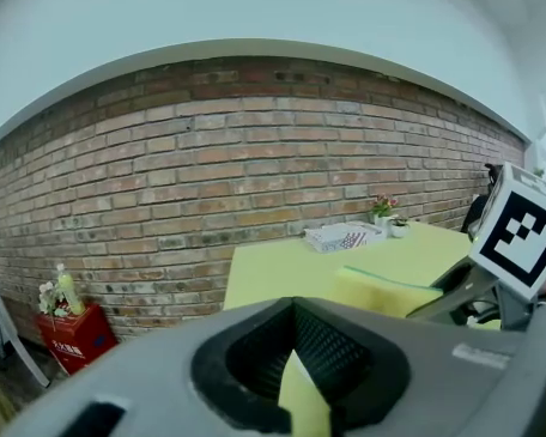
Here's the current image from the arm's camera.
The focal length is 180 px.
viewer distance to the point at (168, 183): 0.582 m
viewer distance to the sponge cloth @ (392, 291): 0.185 m
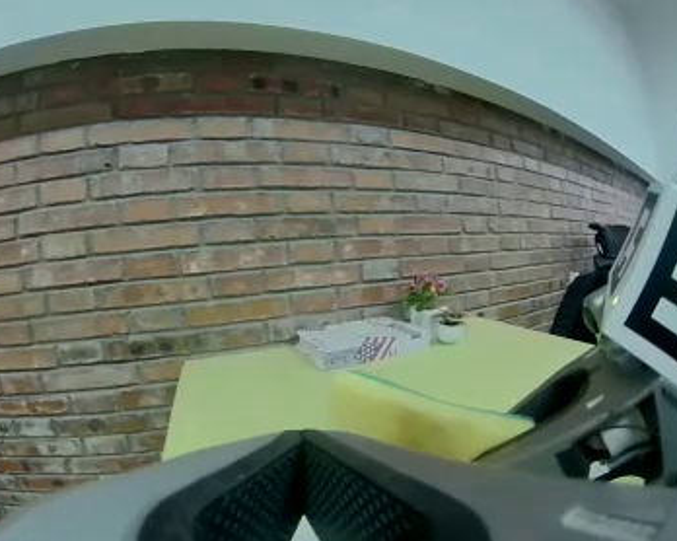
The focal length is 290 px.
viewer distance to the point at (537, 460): 0.118 m
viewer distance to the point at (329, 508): 0.076 m
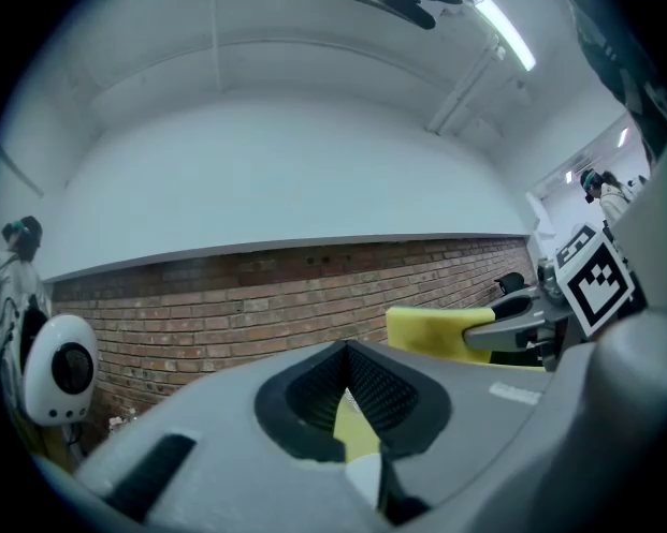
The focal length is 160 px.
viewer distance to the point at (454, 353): 0.166 m
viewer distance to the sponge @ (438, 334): 0.179 m
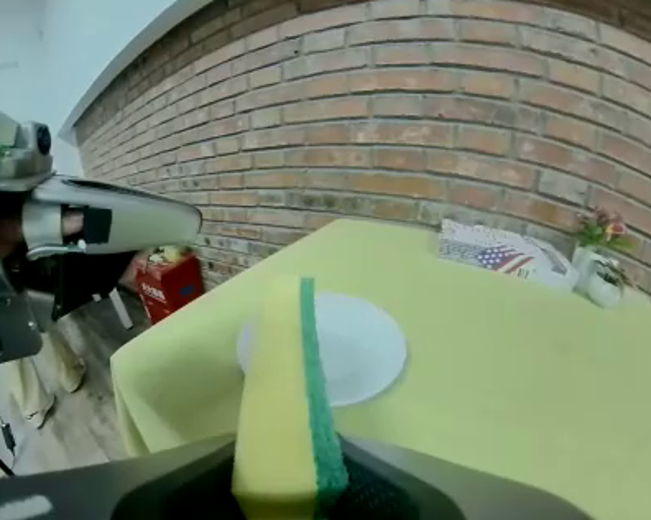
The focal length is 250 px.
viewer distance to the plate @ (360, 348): 0.213 m
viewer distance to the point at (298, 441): 0.065 m
